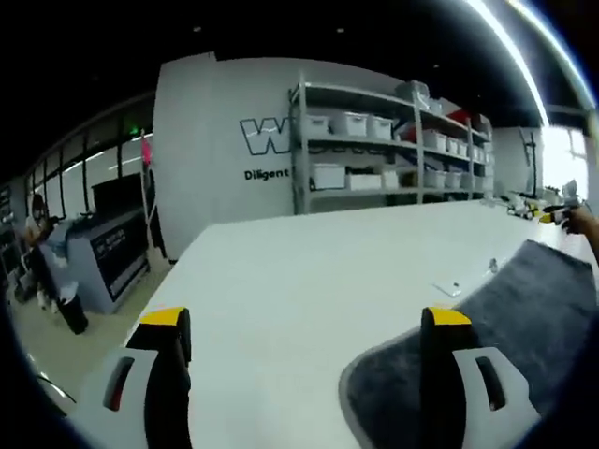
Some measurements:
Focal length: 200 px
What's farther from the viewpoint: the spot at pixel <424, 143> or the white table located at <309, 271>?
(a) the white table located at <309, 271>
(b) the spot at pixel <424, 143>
(b) the spot at pixel <424, 143>
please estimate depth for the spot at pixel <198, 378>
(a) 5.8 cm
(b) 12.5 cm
(b) 12.5 cm
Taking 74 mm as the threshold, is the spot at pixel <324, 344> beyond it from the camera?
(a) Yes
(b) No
(a) Yes
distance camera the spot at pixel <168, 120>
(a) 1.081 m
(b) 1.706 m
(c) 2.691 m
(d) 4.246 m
(b) 1.706 m
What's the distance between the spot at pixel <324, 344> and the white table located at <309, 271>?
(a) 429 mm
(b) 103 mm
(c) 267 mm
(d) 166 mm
(d) 166 mm
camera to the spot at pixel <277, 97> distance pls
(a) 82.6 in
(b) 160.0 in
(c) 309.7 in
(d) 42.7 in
(a) 82.6 in
